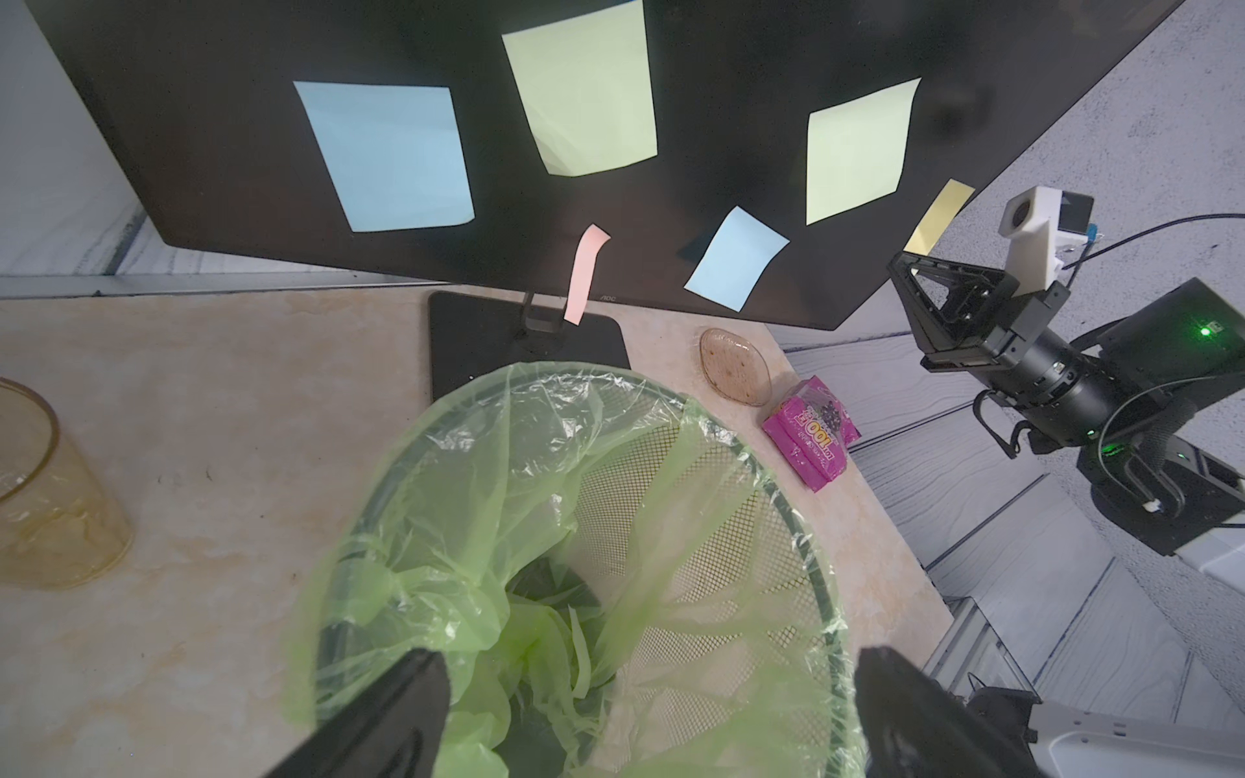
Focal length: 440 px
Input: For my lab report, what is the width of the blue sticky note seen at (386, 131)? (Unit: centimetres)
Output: Approximately 7.6 centimetres.
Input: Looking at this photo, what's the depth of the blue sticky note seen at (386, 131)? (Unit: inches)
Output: Approximately 9.6 inches.
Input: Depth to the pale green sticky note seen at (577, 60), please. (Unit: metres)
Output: Approximately 0.235 metres.
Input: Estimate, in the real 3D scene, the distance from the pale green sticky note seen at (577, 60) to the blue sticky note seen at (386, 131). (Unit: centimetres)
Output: Approximately 11.2 centimetres.
